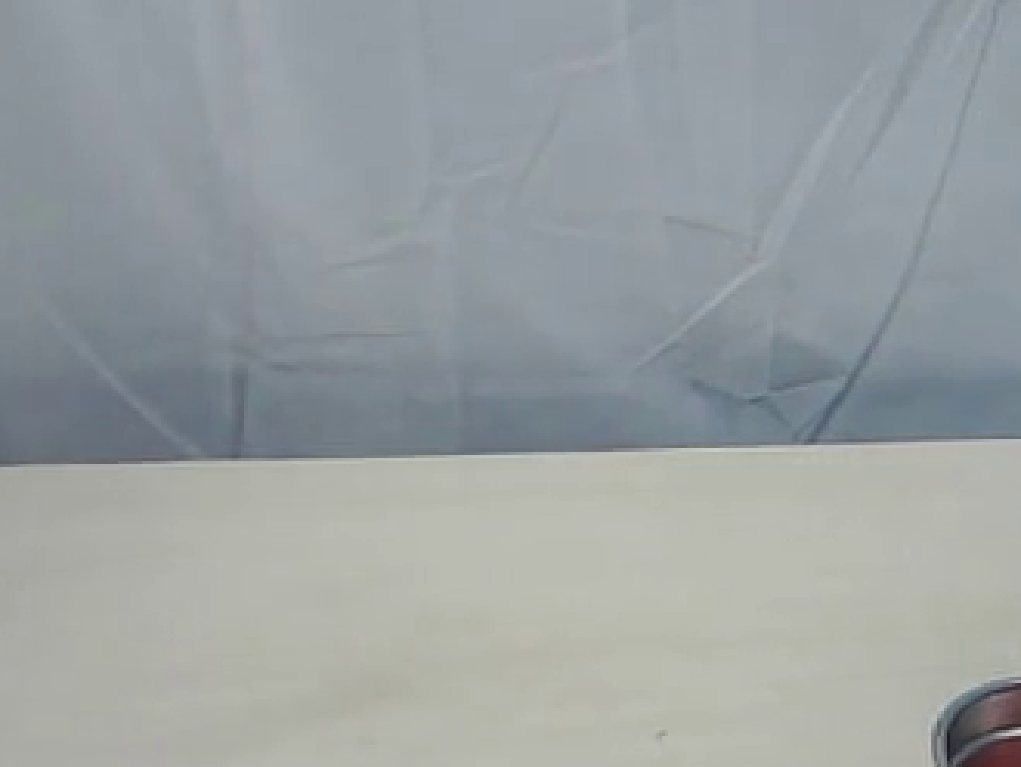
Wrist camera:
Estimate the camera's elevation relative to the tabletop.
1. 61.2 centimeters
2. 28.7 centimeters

2

